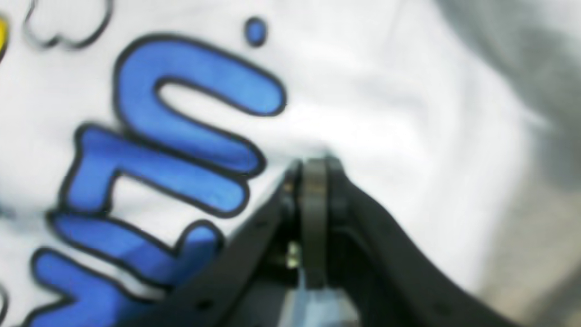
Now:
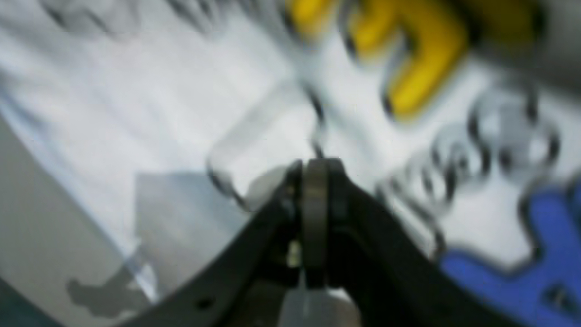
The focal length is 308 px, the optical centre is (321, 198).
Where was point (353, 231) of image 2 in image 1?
on the gripper
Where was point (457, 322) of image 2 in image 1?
on the gripper
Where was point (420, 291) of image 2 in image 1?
on the gripper
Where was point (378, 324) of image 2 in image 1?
on the gripper
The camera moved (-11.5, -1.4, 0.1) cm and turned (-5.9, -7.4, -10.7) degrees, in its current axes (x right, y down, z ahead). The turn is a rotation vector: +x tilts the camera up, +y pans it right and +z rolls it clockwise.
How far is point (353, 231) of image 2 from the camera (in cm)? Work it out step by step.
Match in image 1: it moves with the camera, so can't triangulate
Depth ≈ 8.4 cm
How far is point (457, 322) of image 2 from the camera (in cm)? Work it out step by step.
Match in image 1: it moves with the camera, so can't triangulate
Depth ≈ 5.5 cm
